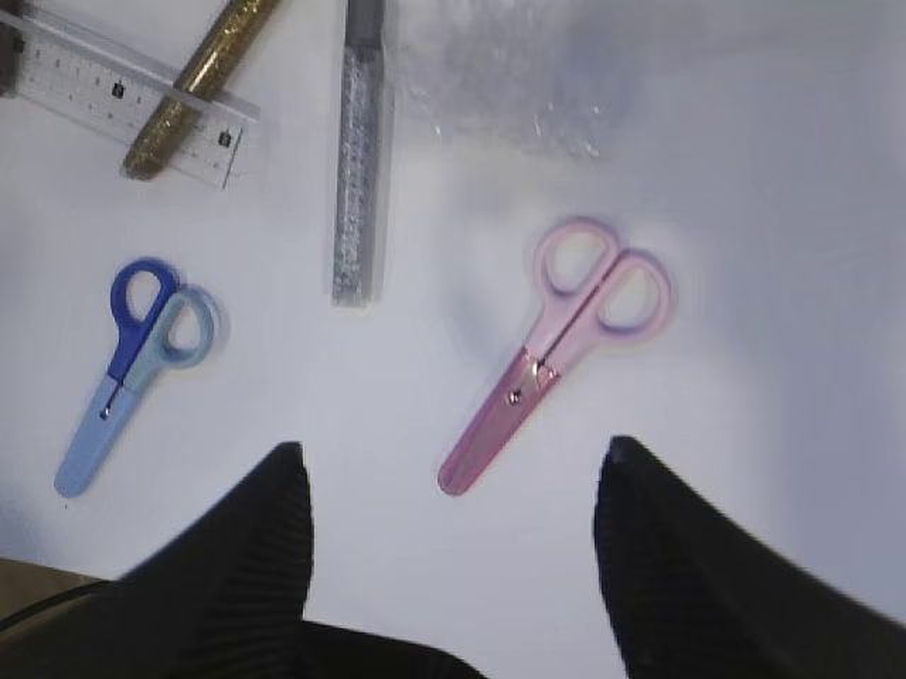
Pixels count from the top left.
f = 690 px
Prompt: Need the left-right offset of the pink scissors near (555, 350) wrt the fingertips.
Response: right 4.3cm

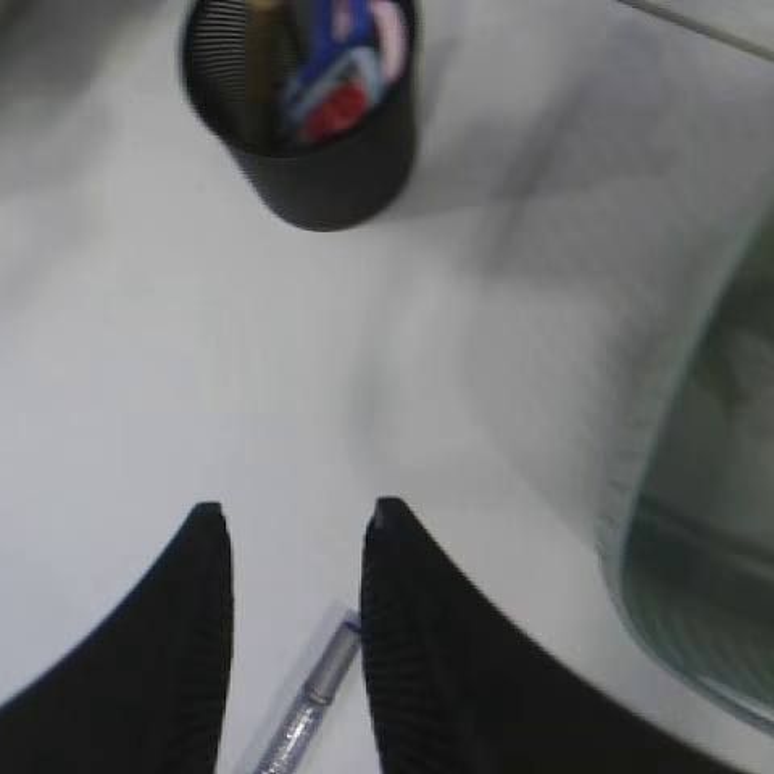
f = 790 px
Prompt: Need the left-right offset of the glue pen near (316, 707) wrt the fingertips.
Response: right 1.2cm

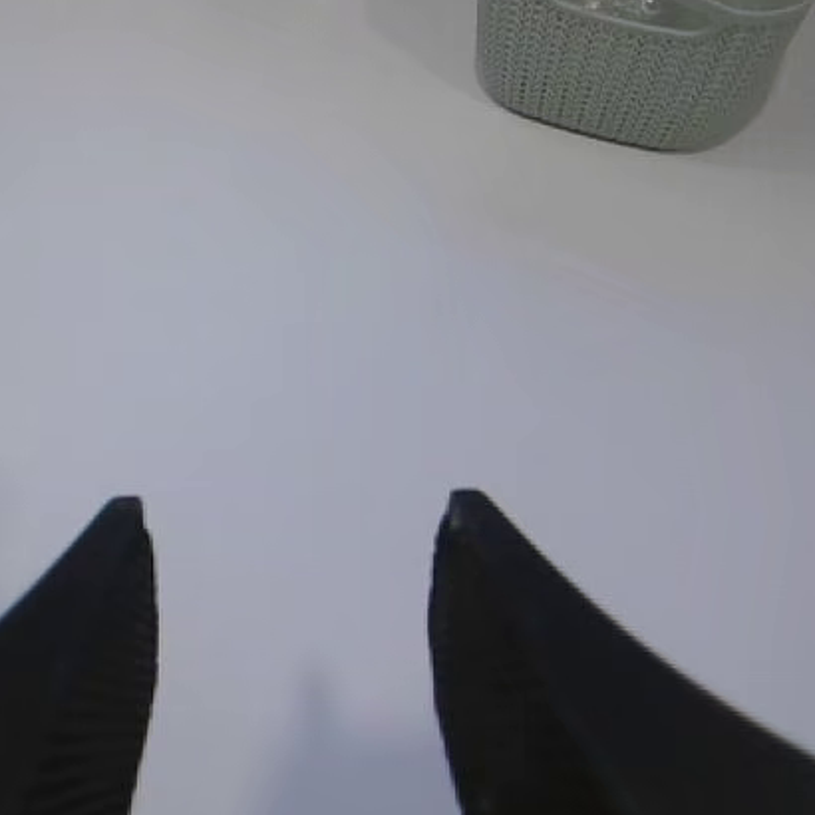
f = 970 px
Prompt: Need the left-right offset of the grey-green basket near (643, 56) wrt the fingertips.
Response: right 16.5cm

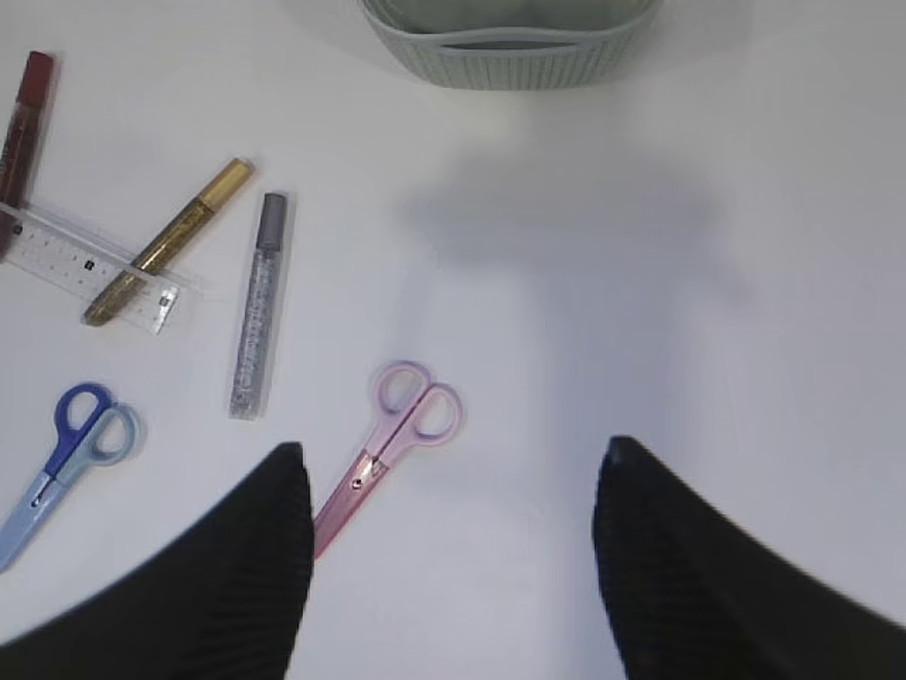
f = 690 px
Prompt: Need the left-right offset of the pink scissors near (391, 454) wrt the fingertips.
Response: left 2.8cm

